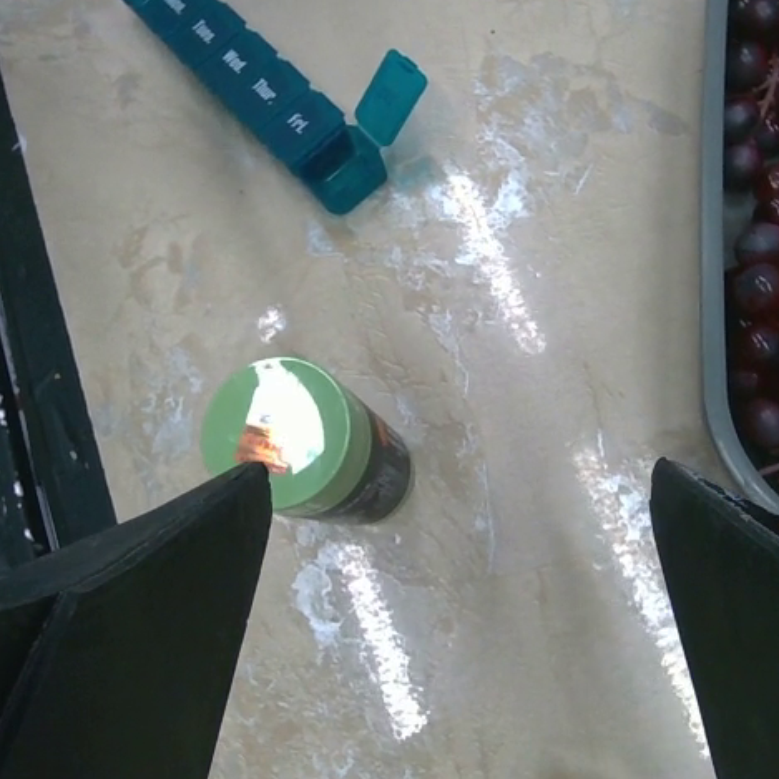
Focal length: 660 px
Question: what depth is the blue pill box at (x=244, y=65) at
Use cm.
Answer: 34.1

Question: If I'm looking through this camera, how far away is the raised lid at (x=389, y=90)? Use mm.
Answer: 314

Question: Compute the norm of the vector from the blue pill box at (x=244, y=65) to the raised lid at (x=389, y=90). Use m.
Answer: 0.088

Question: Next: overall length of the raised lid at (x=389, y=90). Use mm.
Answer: 40

